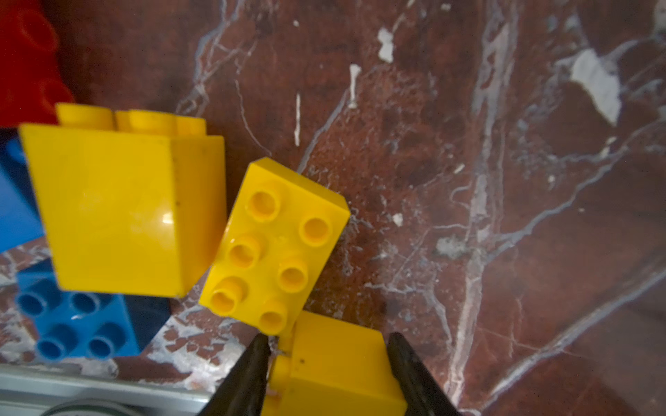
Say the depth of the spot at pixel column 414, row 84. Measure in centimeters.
7.8
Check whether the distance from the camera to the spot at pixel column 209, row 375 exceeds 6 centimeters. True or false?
True.
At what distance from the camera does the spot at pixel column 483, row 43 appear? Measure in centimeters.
7.5
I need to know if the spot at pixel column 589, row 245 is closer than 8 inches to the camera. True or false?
True.
